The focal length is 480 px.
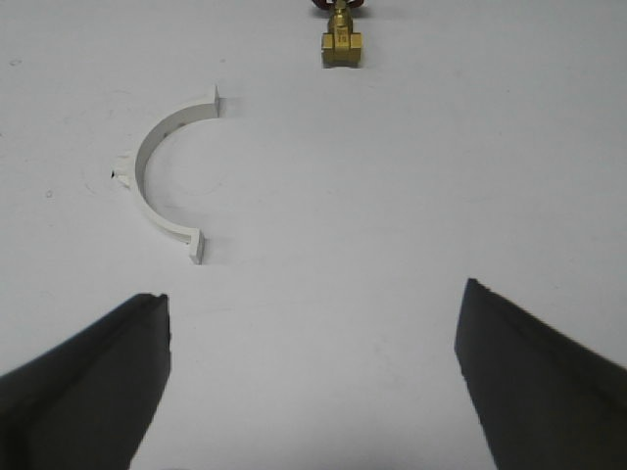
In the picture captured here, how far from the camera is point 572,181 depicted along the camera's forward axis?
1.290 feet

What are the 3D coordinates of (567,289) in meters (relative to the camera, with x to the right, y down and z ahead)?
(0.187, 0.056, 0.358)

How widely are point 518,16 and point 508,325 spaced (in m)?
0.456

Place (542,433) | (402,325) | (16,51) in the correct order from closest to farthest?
(542,433) → (402,325) → (16,51)

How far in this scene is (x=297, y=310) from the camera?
34.9cm

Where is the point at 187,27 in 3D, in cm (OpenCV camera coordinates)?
(-11.9, -17.4, 45.3)

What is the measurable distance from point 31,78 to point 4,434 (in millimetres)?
444

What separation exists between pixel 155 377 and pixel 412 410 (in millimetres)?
261

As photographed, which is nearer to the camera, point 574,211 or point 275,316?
point 275,316

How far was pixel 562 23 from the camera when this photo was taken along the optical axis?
1.516 feet

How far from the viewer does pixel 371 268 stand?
1.190ft

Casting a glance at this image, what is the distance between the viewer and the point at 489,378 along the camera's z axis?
100 mm

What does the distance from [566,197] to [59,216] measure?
40.0cm

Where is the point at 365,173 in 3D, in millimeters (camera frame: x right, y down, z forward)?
(42, -33, 395)

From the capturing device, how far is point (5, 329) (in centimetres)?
34.0

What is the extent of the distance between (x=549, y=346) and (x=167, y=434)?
11.64 inches

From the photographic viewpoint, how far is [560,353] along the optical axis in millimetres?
81

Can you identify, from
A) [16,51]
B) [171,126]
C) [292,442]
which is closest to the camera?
[292,442]

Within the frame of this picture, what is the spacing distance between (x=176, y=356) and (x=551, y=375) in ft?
0.976

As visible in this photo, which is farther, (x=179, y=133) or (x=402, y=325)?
(x=179, y=133)

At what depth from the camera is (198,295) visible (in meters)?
0.352

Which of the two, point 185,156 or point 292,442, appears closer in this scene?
point 292,442

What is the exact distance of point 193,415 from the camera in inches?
12.63
